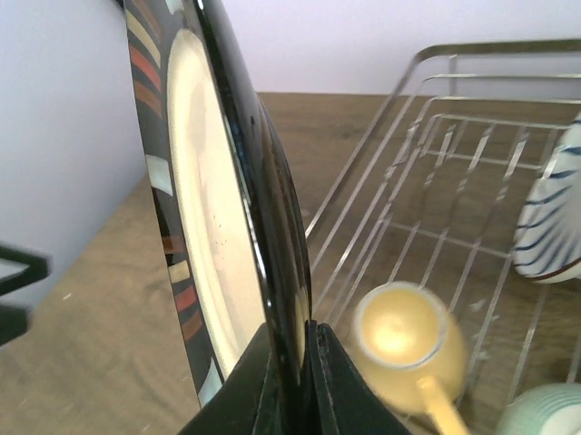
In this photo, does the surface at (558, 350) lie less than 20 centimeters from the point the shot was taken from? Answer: No.
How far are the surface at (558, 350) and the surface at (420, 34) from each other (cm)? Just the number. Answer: 37.7
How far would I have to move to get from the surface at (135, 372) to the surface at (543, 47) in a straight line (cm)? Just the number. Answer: 57.3
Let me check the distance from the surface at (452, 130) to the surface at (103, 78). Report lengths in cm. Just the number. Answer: 61.6
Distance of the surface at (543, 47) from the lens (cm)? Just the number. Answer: 33.9
